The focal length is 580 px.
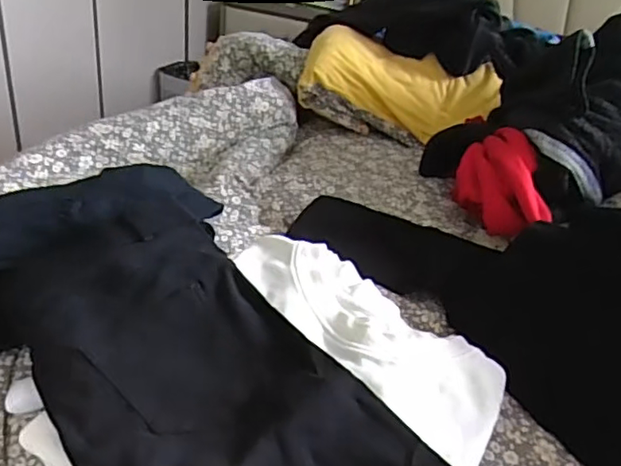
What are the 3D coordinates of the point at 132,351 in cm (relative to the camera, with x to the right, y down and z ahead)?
(-13.7, 9.1, 44.7)

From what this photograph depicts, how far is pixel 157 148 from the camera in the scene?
0.82 m

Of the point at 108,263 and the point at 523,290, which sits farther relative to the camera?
the point at 523,290

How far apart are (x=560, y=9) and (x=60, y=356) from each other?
2156mm

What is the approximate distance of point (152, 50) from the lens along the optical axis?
6.801 ft

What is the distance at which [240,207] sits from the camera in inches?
28.61

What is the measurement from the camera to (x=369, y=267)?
724mm

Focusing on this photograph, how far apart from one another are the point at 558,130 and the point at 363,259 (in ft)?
0.90

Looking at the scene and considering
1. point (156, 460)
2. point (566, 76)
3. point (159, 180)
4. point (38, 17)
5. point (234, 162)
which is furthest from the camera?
point (38, 17)

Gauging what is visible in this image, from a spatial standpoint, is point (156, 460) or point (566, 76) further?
point (566, 76)

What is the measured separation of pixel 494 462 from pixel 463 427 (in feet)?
0.13

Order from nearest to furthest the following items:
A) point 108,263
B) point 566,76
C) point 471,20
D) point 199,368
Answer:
point 199,368 → point 108,263 → point 566,76 → point 471,20

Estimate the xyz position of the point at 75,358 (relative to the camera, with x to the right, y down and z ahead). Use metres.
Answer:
(-0.175, 0.093, 0.433)

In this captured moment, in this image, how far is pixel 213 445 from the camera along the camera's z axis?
0.40m

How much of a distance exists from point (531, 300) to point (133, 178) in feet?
1.47

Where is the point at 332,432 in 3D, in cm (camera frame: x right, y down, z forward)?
(1.6, 14.0, 40.9)

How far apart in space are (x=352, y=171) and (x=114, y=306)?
0.46 meters

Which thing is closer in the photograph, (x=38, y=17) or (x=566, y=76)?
(x=566, y=76)

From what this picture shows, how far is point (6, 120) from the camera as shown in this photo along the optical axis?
1.55 metres

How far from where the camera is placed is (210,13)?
2446mm

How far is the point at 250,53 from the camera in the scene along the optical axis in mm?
1029

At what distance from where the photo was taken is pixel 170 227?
1.732 feet

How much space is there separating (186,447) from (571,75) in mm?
579
